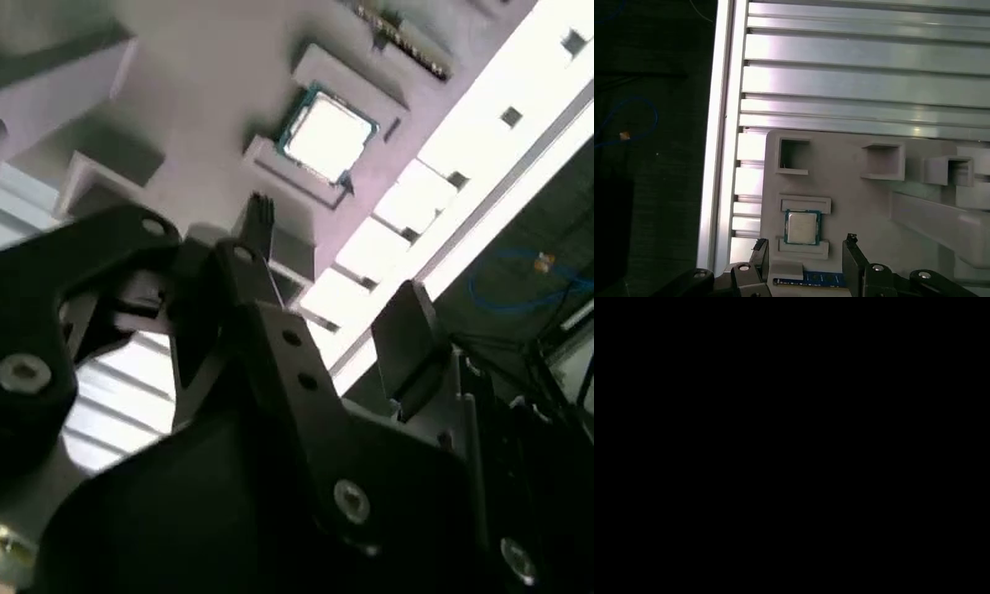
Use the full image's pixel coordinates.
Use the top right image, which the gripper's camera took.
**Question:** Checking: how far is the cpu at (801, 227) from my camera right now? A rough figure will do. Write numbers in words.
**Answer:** Ten inches.

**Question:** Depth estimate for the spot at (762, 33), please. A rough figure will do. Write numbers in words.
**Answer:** Twelve inches.

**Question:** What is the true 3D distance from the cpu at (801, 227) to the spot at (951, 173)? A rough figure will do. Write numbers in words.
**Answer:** Seven inches.

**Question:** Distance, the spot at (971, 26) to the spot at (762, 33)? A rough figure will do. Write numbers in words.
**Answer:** Ten inches.

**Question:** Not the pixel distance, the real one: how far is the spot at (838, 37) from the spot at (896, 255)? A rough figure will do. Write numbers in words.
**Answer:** Ten inches.

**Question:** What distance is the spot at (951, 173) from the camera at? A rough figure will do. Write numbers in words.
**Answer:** Ten inches.

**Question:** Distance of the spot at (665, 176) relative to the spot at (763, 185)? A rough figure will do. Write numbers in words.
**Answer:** Forty inches.

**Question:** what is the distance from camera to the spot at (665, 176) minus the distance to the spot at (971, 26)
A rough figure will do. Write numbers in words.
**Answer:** Thirty-three inches.

